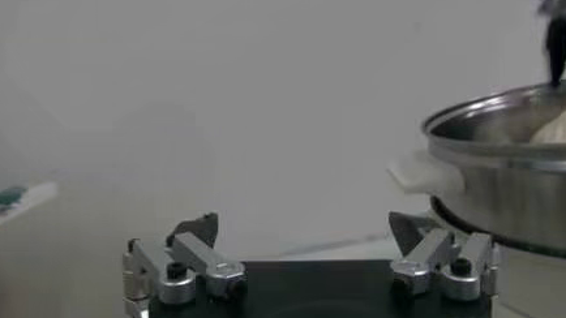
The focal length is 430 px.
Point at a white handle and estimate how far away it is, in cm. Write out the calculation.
Location: (425, 175)
Endpoints: (390, 172), (461, 172)
Span in the image = 461 − 390 = 71 px
Physical span ≈ 5.9 cm
Distance = focal length × physical span / span in the image = 430 × 5.9 / 71 = 35.7 cm
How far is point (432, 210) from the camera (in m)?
0.381
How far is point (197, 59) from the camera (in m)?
0.690
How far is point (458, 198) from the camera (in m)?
0.331
